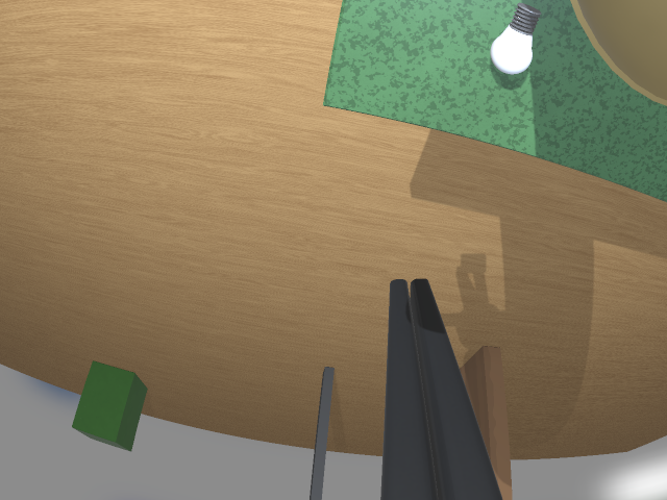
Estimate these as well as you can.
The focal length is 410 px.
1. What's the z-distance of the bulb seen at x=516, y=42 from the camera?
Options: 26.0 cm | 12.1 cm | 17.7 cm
17.7 cm
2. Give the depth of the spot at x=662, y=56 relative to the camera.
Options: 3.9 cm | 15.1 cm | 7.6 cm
15.1 cm
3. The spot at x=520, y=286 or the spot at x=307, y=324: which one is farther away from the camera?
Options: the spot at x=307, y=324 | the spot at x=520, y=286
the spot at x=307, y=324
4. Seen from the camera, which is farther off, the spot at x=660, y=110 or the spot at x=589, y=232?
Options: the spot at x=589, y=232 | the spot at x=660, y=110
the spot at x=589, y=232
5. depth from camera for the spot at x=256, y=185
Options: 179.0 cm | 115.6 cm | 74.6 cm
115.6 cm
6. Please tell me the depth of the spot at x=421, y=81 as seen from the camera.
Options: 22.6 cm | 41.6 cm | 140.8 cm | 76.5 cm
22.6 cm
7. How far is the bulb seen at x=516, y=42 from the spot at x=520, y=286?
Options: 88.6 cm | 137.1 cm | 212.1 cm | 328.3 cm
137.1 cm
